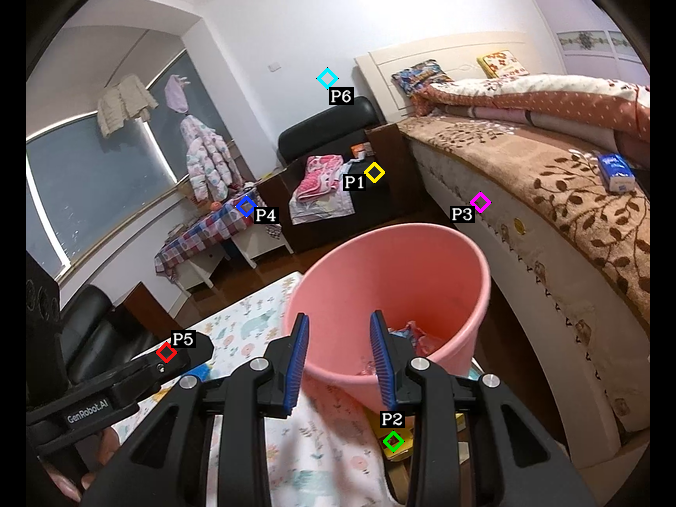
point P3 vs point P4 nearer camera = Point P3
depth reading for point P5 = 0.10 meters
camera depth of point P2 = 0.28 meters
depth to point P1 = 1.28 meters
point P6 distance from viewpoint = 1.57 meters
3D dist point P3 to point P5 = 0.70 meters
